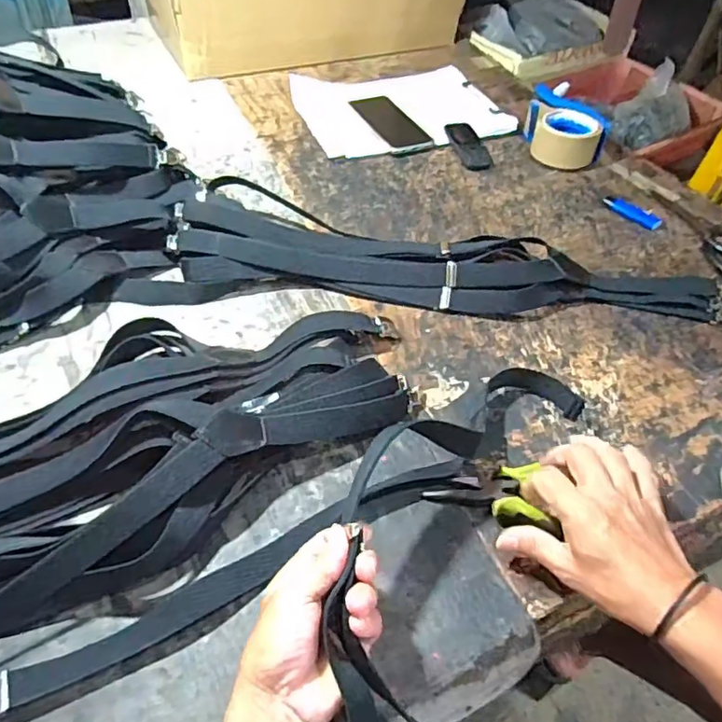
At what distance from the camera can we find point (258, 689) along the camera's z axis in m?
0.34

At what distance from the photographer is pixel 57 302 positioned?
0.58 metres

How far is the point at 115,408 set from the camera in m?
0.50

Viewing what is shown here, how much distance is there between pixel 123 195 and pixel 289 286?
0.701ft

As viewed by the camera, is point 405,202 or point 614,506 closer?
point 614,506

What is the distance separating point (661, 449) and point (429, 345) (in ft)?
0.79

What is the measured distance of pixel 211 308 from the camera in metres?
0.62

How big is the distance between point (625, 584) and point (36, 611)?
39.5cm

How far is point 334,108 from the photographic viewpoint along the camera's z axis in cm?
90.3

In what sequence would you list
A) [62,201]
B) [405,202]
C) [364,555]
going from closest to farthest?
[364,555]
[62,201]
[405,202]

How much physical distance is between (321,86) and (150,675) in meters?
0.88

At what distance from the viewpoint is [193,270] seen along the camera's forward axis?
61.0 cm

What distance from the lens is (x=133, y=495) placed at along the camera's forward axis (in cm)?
41.3

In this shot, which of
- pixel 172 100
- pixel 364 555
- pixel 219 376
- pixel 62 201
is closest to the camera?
pixel 364 555

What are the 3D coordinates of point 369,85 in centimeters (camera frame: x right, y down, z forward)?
(1.5, -47.0, 96.2)

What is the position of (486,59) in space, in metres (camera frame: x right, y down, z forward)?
(0.244, -0.588, 1.097)

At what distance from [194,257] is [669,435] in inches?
20.03

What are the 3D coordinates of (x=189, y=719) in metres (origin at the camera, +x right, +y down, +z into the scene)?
(-0.111, 0.233, 0.370)

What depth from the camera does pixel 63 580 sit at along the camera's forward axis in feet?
1.28

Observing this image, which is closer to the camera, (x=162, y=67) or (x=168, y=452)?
(x=168, y=452)

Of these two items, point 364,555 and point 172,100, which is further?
point 172,100

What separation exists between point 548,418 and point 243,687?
1.149ft

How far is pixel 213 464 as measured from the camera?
1.423ft
